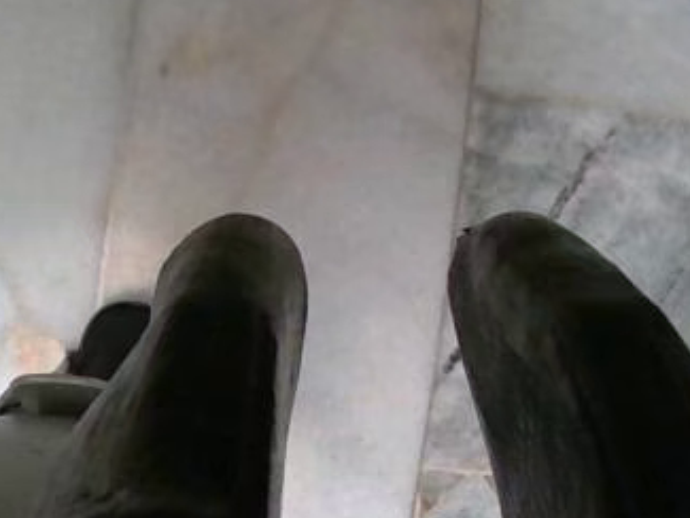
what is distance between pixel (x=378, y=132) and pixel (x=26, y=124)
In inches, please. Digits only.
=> 9.8
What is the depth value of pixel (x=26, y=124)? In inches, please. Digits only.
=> 23.9
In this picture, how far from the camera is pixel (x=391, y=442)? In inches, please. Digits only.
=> 25.5
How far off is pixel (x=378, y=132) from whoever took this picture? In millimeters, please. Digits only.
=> 640
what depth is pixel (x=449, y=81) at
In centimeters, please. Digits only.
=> 64.6
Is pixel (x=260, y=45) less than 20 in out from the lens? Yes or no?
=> No.
